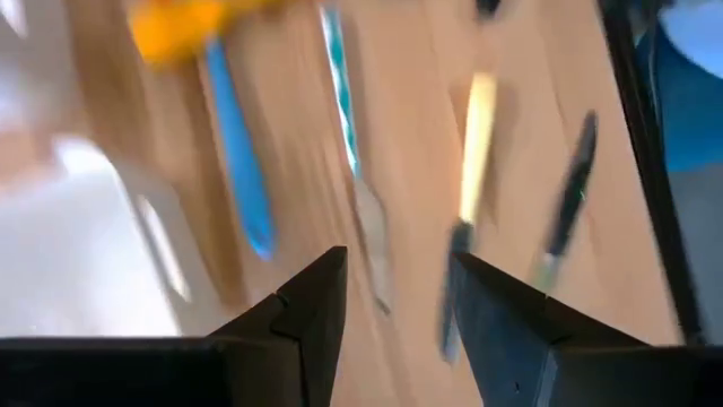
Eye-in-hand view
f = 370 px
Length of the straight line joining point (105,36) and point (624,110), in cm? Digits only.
40.6
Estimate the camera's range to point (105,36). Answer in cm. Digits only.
27.0
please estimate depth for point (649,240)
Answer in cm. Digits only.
29.1
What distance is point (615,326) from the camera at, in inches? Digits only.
11.4
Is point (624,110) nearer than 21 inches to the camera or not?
yes
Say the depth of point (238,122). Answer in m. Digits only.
0.268
